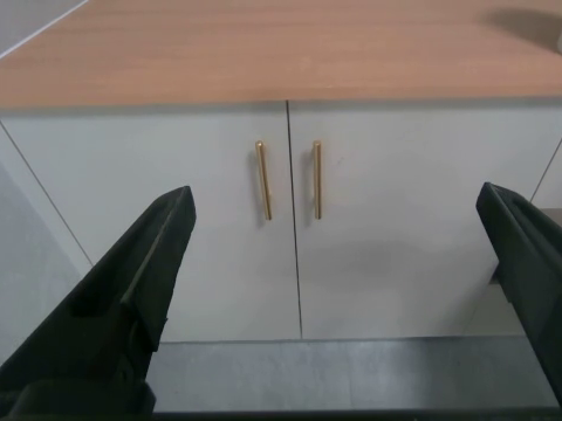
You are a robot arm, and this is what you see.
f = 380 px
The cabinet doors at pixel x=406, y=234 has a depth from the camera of 69 cm.
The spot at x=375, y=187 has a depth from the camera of 61 cm.
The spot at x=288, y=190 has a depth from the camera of 62 cm.
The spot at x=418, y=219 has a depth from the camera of 66 cm.
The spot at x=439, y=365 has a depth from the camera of 103 cm.
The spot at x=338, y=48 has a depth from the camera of 59 cm.
